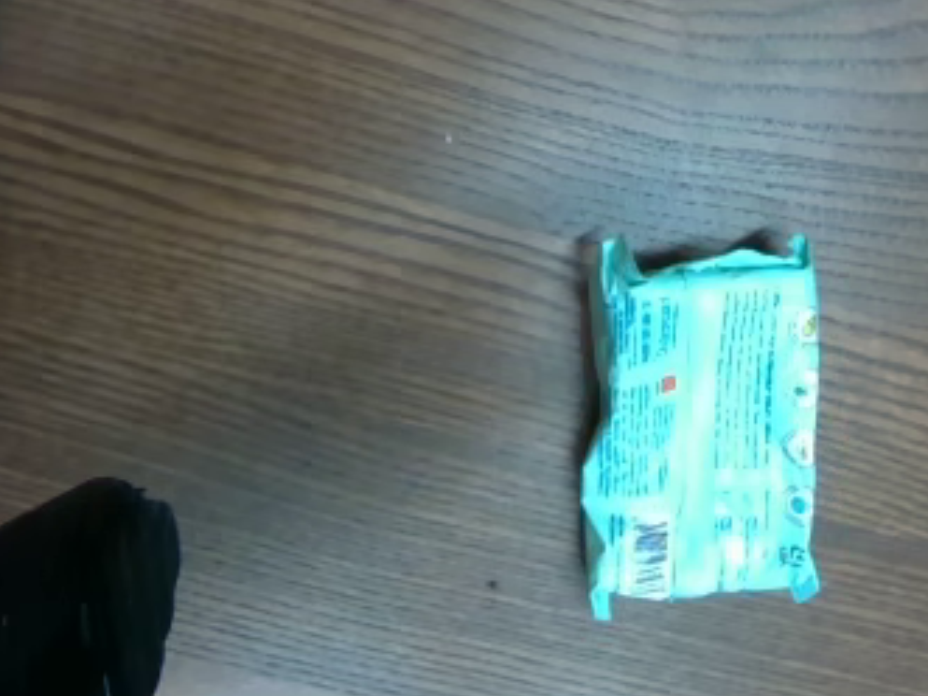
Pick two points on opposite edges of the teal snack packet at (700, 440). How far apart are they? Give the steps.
True span ≈ 11.0 cm
Edges: (700, 262), (700, 596)
Span in the image = 596 − 262 = 334 px
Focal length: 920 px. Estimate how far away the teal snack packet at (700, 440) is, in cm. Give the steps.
Distance = focal length × true span ÷ span in the image = 920 × 11.0 ÷ 334 = 30.3 cm
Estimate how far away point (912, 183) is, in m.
0.317
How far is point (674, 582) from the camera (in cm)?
29.3
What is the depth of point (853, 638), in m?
0.319
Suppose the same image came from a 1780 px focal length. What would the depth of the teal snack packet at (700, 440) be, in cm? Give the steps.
Distance = focal length × true span ÷ span in the image = 1780 × 11.0 ÷ 334 = 58.6 cm
